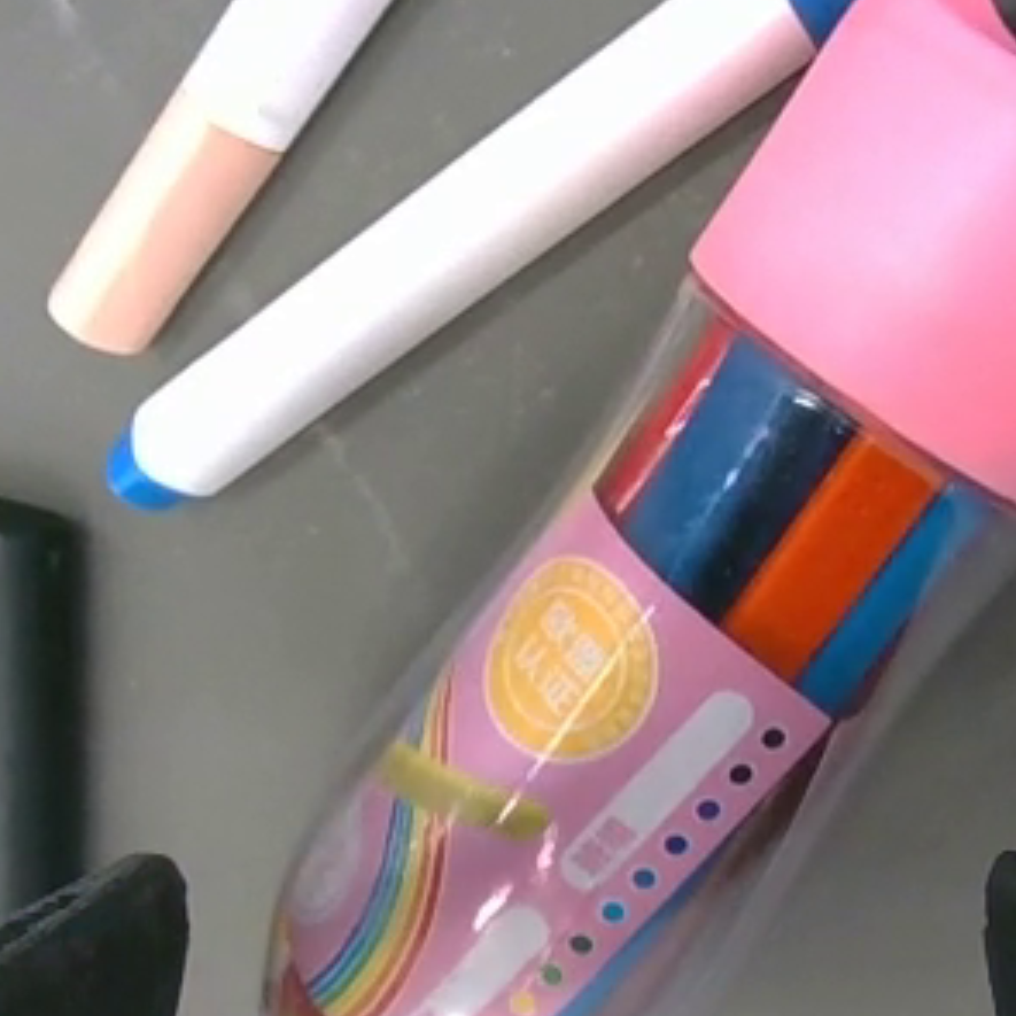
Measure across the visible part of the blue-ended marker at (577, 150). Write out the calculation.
Real size ≈ 1.3 cm
Edges: (540, 98), (614, 201)
Size in the image = √((614 - 540)² + (201 - 98)²) = 127 px
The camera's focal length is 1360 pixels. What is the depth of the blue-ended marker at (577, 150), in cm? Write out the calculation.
Depth = focal length · real size / size in the image = 1360 · 1.3 / 127 = 13.9 cm
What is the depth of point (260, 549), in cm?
17.0
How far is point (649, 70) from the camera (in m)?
0.134
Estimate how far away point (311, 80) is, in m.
0.142
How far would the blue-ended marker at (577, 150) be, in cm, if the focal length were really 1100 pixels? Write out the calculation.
Depth = focal length · real size / size in the image = 1100 · 1.3 / 127 = 11.3 cm
